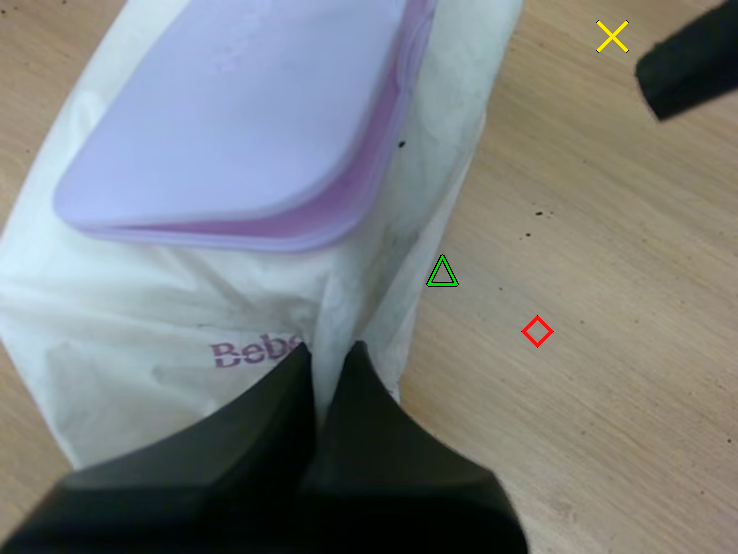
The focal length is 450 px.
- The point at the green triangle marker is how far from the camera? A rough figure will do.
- 18 cm
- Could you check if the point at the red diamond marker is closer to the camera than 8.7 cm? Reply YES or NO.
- NO
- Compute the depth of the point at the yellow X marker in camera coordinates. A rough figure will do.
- 25 cm
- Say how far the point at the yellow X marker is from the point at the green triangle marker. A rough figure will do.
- 19 cm
